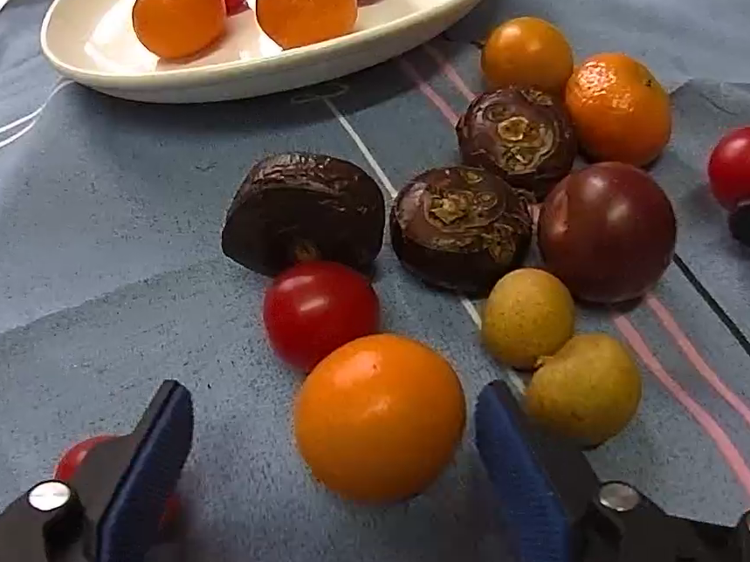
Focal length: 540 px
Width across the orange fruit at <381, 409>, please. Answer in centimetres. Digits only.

3.6

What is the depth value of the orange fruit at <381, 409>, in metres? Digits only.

0.106

